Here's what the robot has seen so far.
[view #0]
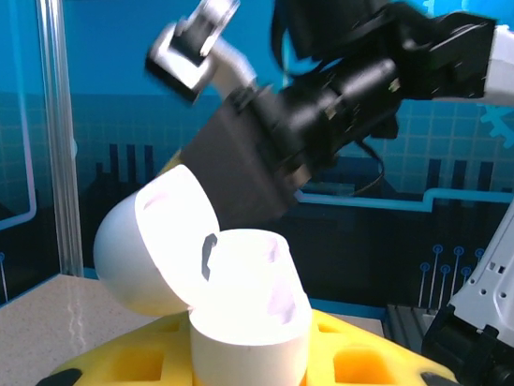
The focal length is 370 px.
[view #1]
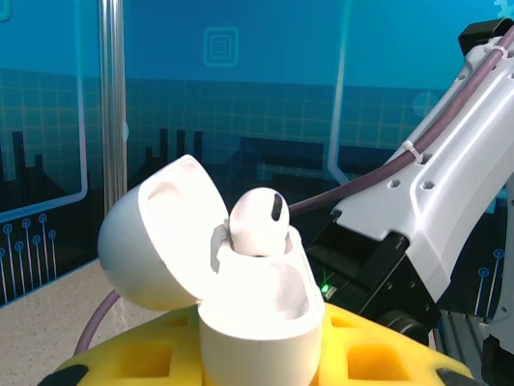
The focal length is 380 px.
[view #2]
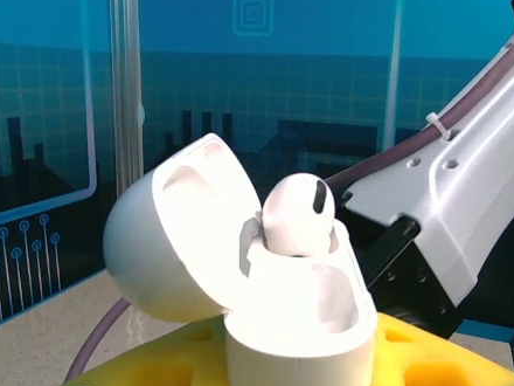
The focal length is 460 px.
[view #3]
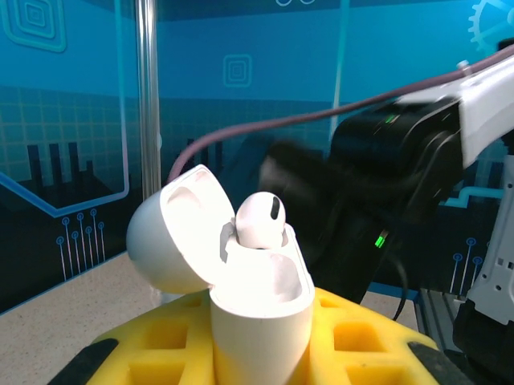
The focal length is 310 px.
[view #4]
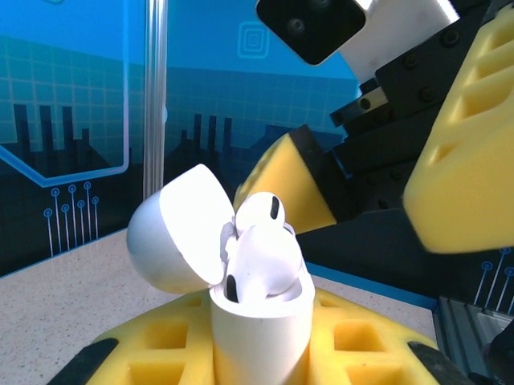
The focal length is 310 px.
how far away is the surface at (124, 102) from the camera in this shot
Estimated at 73.8 cm.
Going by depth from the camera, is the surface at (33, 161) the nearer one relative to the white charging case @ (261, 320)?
No.
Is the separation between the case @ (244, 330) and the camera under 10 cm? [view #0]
Yes.
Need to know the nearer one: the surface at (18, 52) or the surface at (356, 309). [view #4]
The surface at (356, 309), I think.
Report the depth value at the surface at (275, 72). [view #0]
It's about 70.1 cm away.
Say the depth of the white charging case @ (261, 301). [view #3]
About 5.8 cm.
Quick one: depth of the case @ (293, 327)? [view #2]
Maybe 5.9 cm.
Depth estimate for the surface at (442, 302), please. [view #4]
Estimated at 61.2 cm.
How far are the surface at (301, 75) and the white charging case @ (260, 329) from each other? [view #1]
Estimated: 71.0 cm.
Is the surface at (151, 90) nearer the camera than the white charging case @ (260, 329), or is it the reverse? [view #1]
The white charging case @ (260, 329).
